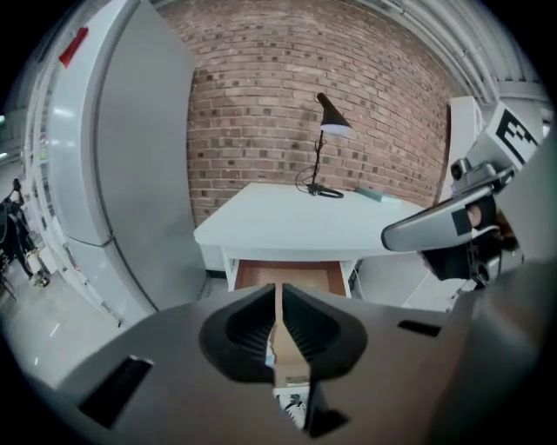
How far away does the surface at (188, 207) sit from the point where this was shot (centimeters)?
Looks like 65.1 centimeters.
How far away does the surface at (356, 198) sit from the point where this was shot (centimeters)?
Looks like 57.7 centimeters.
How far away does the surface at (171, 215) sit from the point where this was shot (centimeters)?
Looks like 50.5 centimeters.
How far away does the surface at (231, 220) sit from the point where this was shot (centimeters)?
Looks like 24.9 centimeters.
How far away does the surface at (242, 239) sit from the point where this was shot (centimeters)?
Looks like 19.4 centimeters.
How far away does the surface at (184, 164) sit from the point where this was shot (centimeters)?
Looks like 56.5 centimeters.
